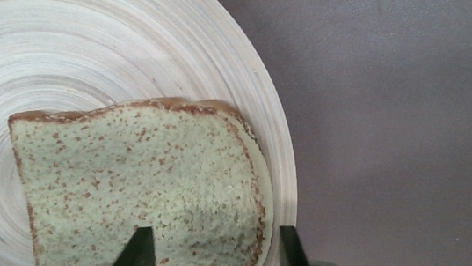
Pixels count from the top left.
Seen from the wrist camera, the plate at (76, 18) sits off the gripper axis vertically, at 11.0 centimeters up.
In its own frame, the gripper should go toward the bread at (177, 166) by 1.8 centimeters to the left and 3.7 centimeters up.
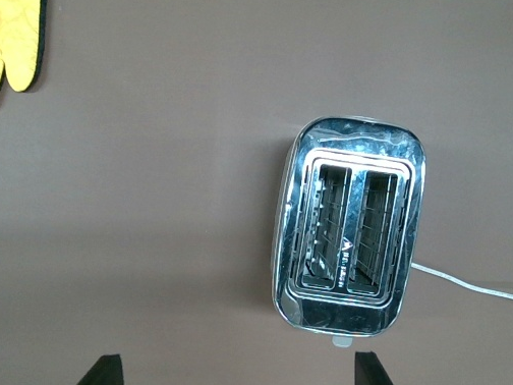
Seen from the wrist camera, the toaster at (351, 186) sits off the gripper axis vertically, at 6.1 centimeters up.
